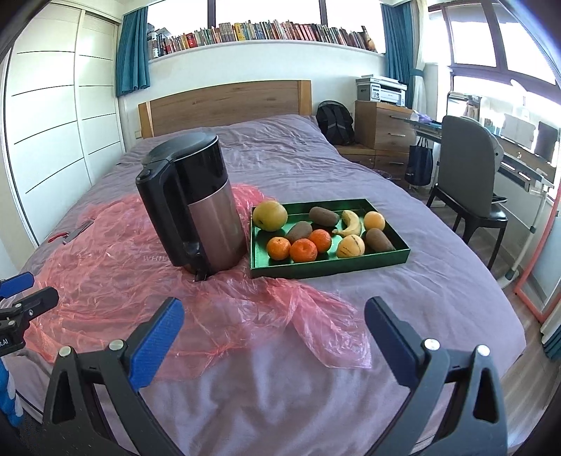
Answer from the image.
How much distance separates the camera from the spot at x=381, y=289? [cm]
30.4
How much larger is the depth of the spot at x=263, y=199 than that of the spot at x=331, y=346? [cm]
32.5
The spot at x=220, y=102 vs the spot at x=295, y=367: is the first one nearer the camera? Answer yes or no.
No
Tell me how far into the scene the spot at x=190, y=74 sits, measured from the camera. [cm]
140.6
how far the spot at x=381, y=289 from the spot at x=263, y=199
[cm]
36.5
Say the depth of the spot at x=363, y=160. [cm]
163.6
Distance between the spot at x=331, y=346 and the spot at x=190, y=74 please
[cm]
211.6
